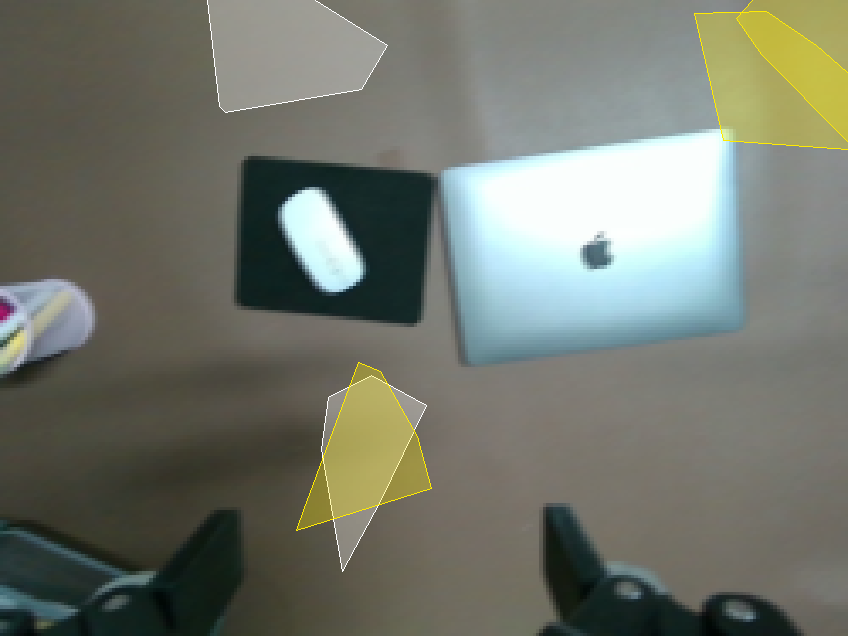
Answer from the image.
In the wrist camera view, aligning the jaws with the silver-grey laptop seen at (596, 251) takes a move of 187 mm right and 105 mm up.
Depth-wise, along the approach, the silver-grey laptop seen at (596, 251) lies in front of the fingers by 385 mm.
